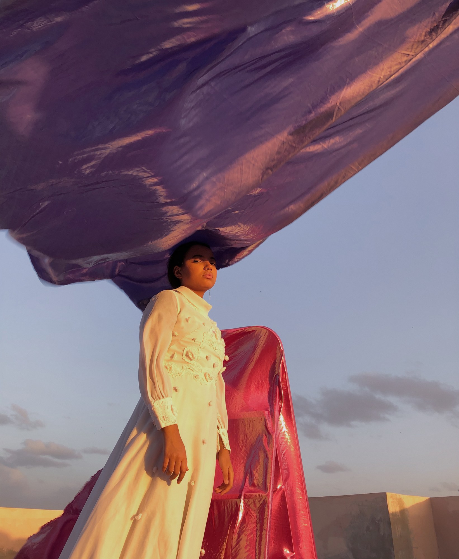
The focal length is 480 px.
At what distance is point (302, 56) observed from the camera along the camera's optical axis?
60.5 inches

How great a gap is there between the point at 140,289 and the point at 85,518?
3.64 ft

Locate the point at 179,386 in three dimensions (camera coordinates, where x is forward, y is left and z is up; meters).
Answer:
(1.68, 0.18, -0.38)

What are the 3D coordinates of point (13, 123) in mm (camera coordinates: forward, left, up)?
(1446, 653, 470)

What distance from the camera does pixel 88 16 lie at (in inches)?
55.1

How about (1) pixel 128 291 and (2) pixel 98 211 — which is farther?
(1) pixel 128 291

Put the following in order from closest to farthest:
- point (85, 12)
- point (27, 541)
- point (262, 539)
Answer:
point (85, 12) < point (262, 539) < point (27, 541)

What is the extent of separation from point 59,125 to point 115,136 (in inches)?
6.9

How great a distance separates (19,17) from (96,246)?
742 mm

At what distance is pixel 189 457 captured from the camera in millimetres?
1623

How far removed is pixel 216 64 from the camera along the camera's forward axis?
1.49 meters

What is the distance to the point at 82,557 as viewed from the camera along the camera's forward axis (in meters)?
1.36

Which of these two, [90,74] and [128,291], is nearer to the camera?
[90,74]

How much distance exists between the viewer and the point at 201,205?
1.52m

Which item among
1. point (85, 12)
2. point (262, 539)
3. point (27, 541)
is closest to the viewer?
point (85, 12)

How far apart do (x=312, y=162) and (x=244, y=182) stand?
1.54 feet

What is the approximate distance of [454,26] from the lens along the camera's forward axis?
1.77 m

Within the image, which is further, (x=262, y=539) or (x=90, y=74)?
(x=262, y=539)

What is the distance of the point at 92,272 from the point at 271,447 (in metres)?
1.08

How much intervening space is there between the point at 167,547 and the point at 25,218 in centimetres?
115

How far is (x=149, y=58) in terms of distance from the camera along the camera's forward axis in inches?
58.4

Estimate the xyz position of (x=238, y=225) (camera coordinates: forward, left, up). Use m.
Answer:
(1.95, -0.03, 0.22)

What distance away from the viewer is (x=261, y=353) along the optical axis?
91.3 inches
